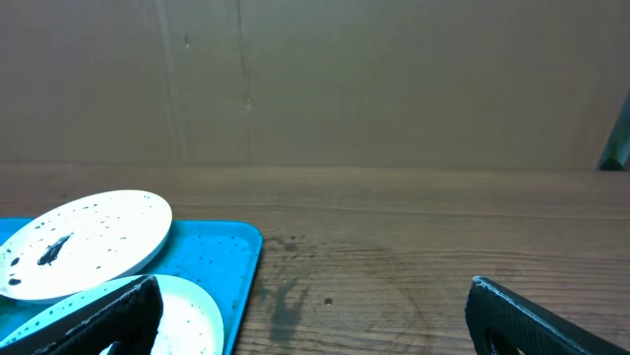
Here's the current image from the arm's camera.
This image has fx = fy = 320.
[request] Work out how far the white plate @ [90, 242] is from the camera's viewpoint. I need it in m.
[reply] 0.397 metres
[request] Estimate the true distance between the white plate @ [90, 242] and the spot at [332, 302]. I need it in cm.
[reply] 31.1 centimetres
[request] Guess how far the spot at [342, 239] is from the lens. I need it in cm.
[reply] 42.0 centimetres
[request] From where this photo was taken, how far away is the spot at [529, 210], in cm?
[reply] 47.1 centimetres
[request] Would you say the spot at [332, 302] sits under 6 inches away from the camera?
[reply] no
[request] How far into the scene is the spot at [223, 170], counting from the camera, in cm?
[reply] 62.7 centimetres
